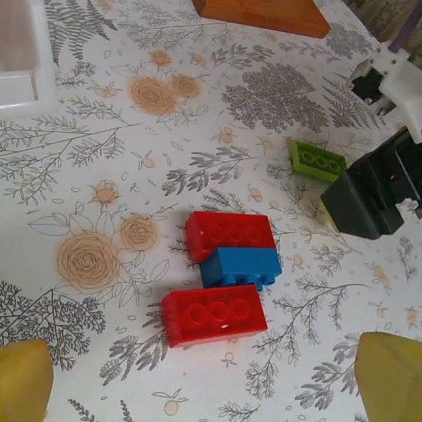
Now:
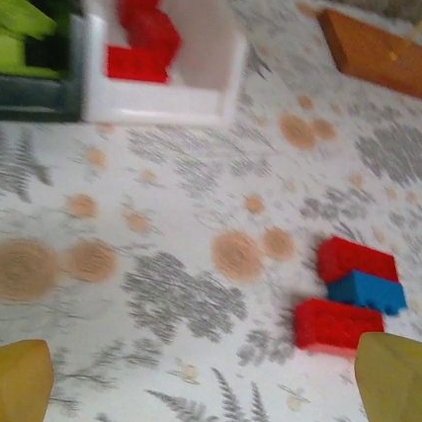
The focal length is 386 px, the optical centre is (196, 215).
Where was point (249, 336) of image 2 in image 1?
[111, 349]
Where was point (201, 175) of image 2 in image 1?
[33, 173]
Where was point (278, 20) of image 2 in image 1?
out of view
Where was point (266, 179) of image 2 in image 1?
[118, 159]
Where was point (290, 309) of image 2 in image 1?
[158, 304]
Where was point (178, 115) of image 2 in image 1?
out of view
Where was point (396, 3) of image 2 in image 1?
out of view
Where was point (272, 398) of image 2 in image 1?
[145, 411]
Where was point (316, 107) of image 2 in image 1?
[174, 61]
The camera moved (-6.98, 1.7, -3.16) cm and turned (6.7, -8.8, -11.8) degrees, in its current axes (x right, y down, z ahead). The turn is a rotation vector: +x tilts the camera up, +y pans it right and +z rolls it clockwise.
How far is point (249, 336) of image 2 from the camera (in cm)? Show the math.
Same point in image 1: (111, 349)
Lens distortion: small
Without the rotation = (111, 349) rotated by (-6.7, 8.8, 11.8) degrees = (138, 382)
Shift in x = 138 − 249 = -111 px
Pixels from centre = 138 − 196 = -58 px
Depth = (focal length × move right − pixels from centre × move ahead) ÷ shift = (386 × (-6.98) − (-58) × (-3.16)) ÷ (-111) = (-2694.28 − 183.28) ÷ (-111) = -2877.56 ÷ (-111) = 25.9 cm
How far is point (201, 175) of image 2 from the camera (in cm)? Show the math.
Same point in image 1: (33, 173)
Lens distortion: small
Without the rotation = (33, 173) rotated by (-6.7, 8.8, 11.8) degrees = (107, 194)
Shift in x = 107 − 201 = -94 px
Pixels from centre = 107 − 196 = -89 px
Depth = (focal length × move right − pixels from centre × move ahead) ÷ shift = (386 × (-6.98) − (-89) × (-3.16)) ÷ (-94) = (-2694.28 − 281.24) ÷ (-94) = -2975.52 ÷ (-94) = 31.7 cm
